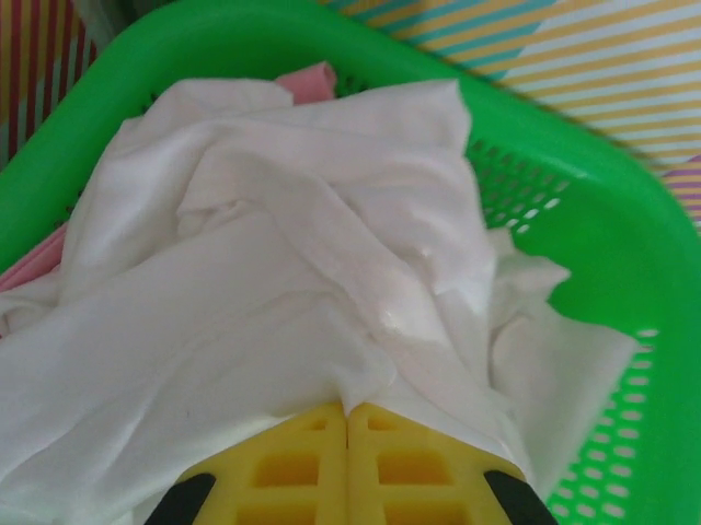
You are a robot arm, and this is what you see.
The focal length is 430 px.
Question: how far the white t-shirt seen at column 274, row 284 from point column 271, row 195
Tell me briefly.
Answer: 0.027 m or so.

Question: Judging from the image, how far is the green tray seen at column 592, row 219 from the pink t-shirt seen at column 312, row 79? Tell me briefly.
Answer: Somewhere around 0.138 m.

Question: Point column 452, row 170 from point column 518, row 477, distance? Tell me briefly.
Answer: Best guess: 0.090 m.

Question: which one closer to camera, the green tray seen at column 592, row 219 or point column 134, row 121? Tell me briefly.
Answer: Should be point column 134, row 121.

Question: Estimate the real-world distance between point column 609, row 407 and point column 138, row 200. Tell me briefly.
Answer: Approximately 0.194 m.

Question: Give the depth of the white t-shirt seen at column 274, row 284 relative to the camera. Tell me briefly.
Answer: 0.110 m or so.

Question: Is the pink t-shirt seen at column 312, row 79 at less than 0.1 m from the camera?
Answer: No

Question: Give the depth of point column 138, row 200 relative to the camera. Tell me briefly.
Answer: Depth: 0.126 m.

